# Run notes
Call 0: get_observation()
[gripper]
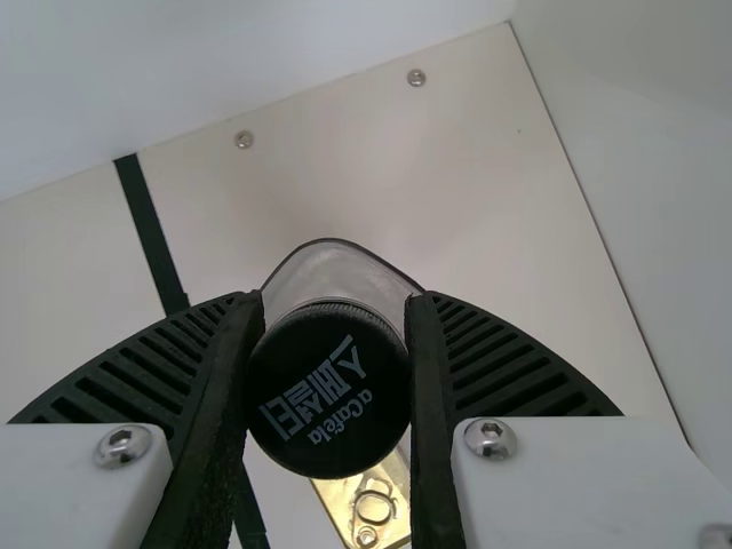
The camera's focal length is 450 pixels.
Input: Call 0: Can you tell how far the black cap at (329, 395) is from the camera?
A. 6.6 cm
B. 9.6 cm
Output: B
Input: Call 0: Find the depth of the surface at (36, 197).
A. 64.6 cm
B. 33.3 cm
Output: B
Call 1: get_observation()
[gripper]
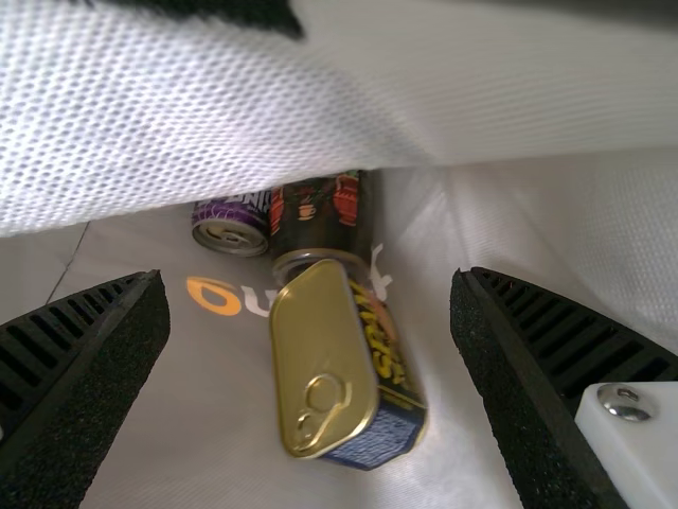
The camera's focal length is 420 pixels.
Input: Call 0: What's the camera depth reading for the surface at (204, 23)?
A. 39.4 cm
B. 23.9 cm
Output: B
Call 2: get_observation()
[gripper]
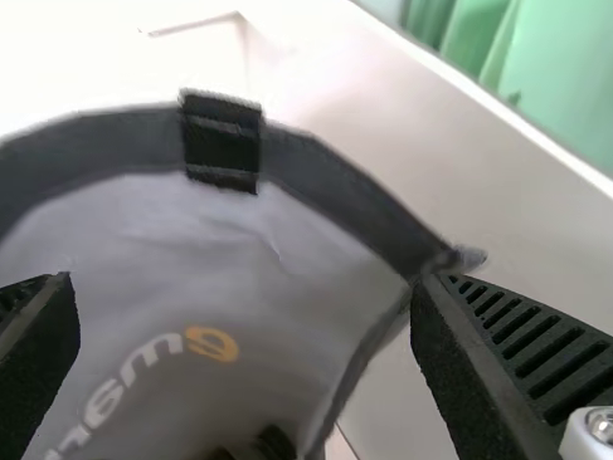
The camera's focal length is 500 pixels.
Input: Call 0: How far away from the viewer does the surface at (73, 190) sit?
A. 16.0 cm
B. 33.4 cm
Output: B
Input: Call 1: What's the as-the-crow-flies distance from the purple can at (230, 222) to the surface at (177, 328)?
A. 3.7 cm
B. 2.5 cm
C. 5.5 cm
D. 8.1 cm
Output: D
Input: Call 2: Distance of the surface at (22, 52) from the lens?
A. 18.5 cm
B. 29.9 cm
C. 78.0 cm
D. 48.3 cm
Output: B
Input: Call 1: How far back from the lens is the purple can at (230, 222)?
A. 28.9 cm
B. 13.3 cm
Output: A
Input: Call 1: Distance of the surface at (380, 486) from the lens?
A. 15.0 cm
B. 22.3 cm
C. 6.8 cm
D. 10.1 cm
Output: B
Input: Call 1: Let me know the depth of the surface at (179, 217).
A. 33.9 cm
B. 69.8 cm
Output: A
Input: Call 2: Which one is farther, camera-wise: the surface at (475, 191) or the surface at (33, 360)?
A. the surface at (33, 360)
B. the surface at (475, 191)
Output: B
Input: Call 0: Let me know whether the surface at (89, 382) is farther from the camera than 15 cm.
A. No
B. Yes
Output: A
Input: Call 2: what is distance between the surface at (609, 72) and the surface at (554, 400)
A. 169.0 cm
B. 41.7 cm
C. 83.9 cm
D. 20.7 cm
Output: C
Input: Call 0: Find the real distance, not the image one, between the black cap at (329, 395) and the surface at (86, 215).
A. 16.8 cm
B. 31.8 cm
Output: B
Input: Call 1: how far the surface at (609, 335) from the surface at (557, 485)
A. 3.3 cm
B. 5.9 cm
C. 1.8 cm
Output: A
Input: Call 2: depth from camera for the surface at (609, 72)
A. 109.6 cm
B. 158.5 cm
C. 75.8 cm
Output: C
